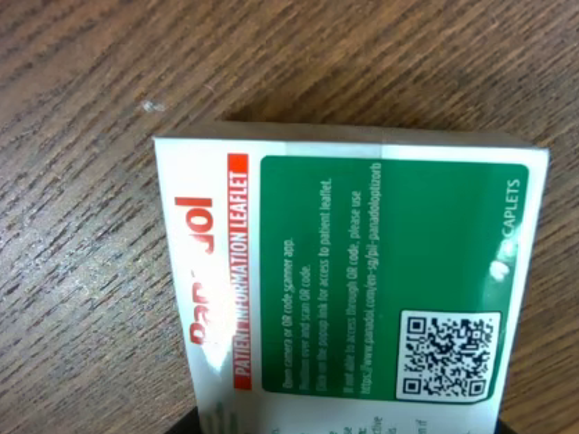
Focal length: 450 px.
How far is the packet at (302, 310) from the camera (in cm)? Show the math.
Real size ≈ 4.8 cm
Edge pixels: (179, 310), (518, 310)
Apparent size = 518 - 179 = 339 px
Distance from the camera = focal length * real size / apparent size = 450 * 4.8 / 339 = 6.4 cm
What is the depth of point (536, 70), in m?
0.077
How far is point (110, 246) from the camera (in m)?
0.091
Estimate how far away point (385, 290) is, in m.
0.062
